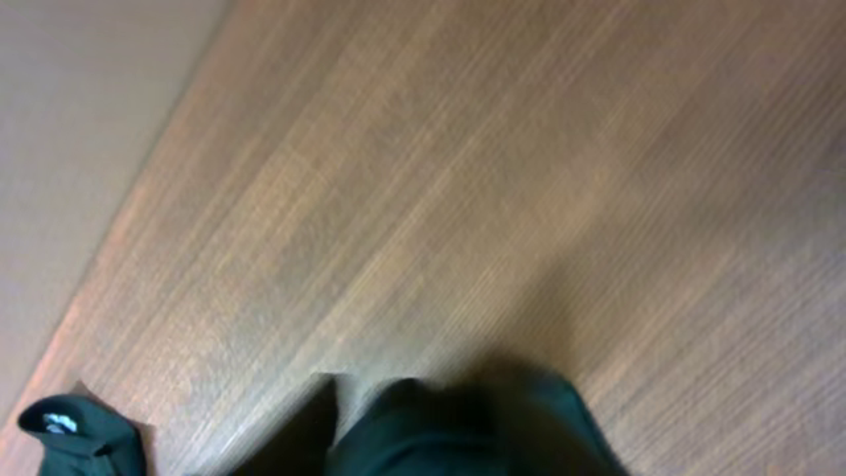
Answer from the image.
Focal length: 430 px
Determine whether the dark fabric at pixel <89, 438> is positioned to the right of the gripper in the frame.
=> Nope.
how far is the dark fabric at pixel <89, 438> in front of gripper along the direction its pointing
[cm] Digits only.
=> 17.4
